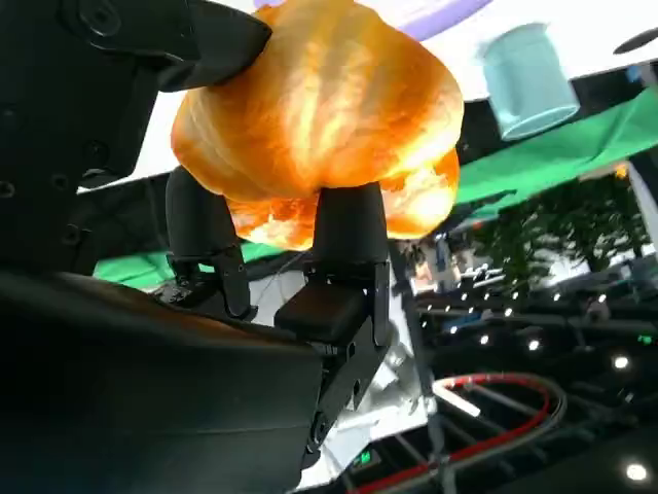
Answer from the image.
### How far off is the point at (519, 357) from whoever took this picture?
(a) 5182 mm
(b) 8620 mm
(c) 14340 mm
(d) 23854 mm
a

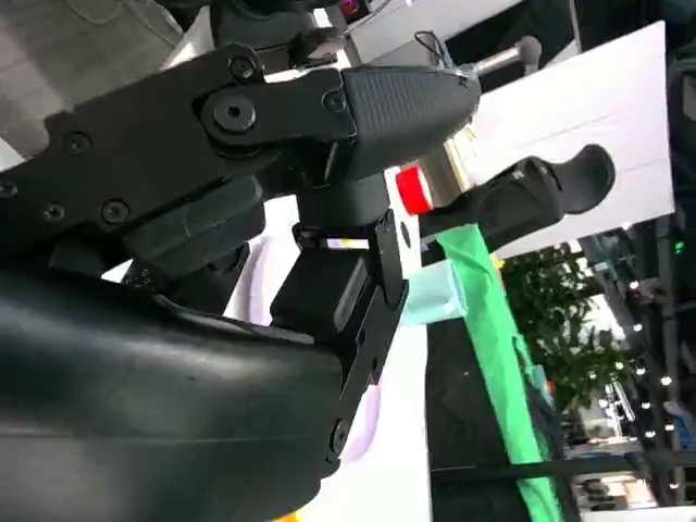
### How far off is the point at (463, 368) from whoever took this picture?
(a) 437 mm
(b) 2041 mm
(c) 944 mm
c

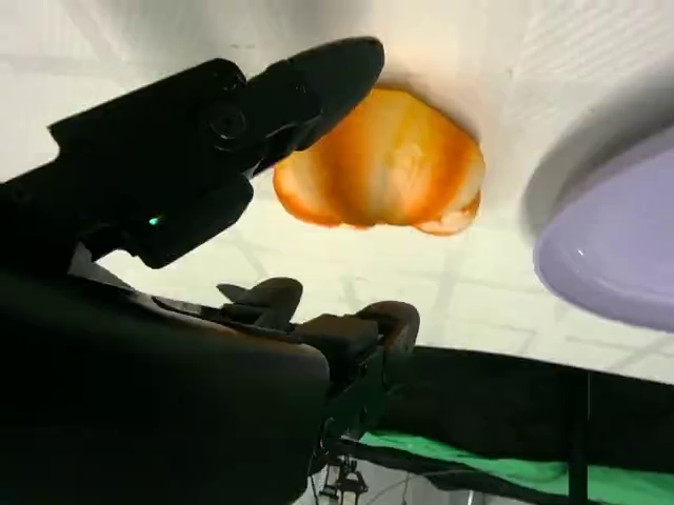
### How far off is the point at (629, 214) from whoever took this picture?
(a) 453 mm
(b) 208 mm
b

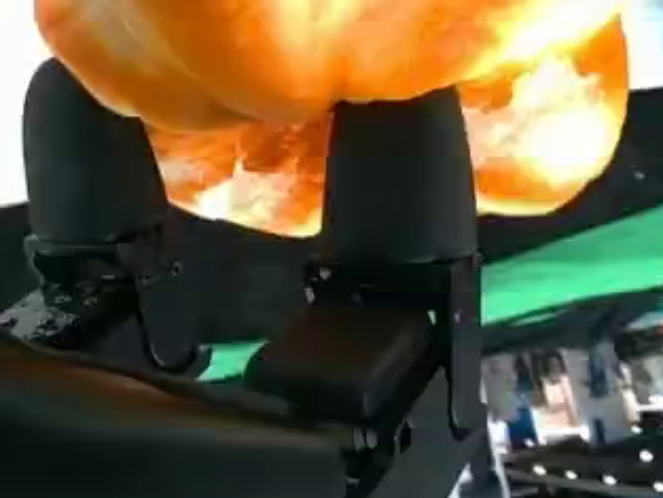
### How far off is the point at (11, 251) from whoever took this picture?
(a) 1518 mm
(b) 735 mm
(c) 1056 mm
b

